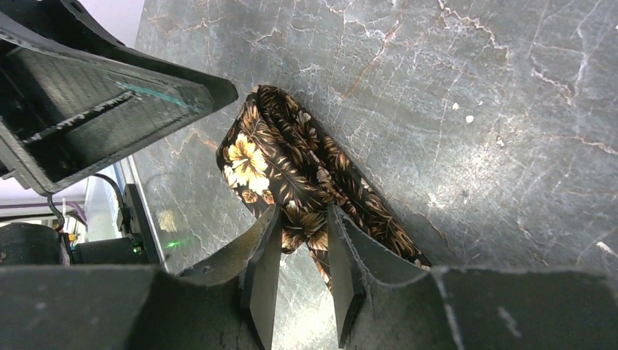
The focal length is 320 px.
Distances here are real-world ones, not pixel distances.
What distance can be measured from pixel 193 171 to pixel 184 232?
6.1 centimetres

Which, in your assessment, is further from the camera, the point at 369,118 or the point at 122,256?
the point at 122,256

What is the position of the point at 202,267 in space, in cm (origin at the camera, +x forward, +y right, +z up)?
(7.6, -2.5, -2.2)

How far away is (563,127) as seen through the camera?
0.096 metres

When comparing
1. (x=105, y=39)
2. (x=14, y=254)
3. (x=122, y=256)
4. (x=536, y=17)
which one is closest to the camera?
(x=536, y=17)

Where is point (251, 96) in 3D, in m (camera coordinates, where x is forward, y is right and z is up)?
(0.160, -0.029, 0.040)

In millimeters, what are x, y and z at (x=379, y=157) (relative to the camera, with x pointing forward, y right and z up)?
(143, 33, 8)

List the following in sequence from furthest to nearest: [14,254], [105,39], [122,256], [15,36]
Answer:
[122,256] → [14,254] → [105,39] → [15,36]

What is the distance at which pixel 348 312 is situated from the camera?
0.243 ft

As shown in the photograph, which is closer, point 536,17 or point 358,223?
point 536,17

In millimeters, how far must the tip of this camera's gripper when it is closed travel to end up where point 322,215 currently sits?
12

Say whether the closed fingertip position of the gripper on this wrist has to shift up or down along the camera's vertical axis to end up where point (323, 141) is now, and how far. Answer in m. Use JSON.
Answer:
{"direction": "up", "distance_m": 0.034}

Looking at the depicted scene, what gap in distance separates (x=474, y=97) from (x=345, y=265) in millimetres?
79

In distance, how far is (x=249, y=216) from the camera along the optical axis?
8.60 inches

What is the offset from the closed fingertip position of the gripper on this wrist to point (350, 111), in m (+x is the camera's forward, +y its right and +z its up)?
(0.005, 0.023, 0.049)

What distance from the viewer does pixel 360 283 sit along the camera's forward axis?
2.55 inches

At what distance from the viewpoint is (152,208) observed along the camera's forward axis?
362 mm

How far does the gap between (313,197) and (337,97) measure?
0.183 ft

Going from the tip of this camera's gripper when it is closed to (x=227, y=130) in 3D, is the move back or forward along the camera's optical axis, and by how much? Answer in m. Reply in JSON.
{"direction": "forward", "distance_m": 0.091}

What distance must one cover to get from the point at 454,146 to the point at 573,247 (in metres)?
0.048

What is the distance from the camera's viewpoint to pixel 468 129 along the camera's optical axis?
11.6 centimetres

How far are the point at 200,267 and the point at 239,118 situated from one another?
0.096 meters

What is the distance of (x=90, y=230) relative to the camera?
58.4 centimetres

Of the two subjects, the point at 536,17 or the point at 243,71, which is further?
the point at 243,71

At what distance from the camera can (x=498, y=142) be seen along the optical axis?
109 mm

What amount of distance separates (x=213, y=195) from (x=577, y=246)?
22.5 cm

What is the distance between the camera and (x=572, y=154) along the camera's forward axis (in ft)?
0.310
